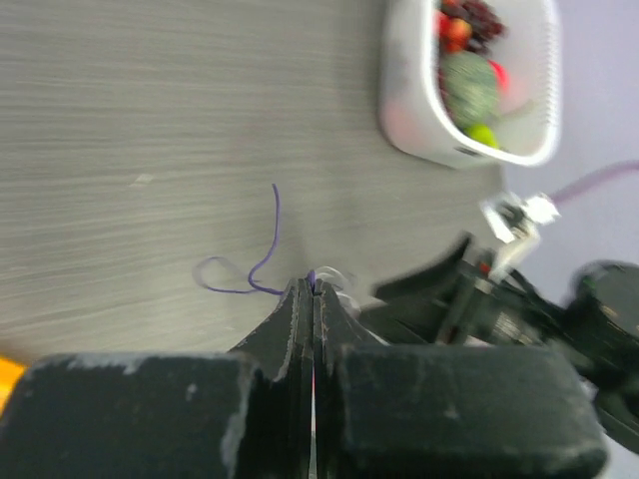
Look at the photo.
Need depth of pixel (377, 42) from the camera.
a) 19 cm b) 35 cm c) 127 cm d) 67 cm
Answer: d) 67 cm
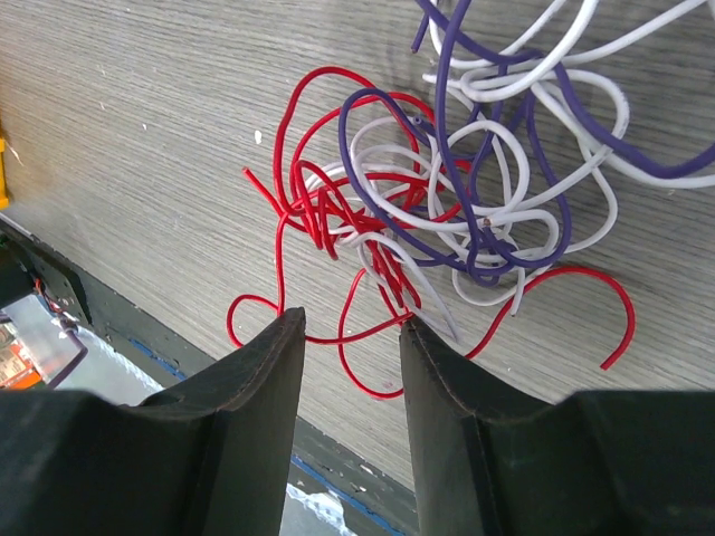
Need depth of pixel (603, 166) from the camera.
a) 2 cm b) 6 cm c) 11 cm d) 3 cm
Answer: c) 11 cm
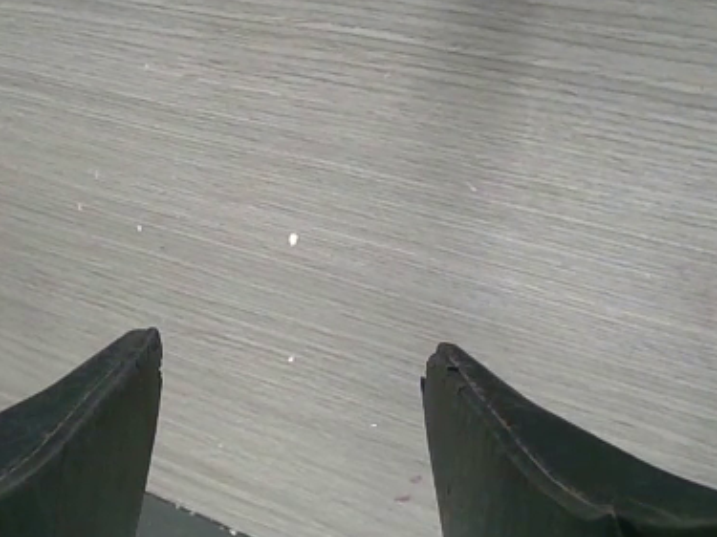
Need depth of pixel (679, 409) from the camera.
a) 21 cm b) 30 cm
Answer: b) 30 cm
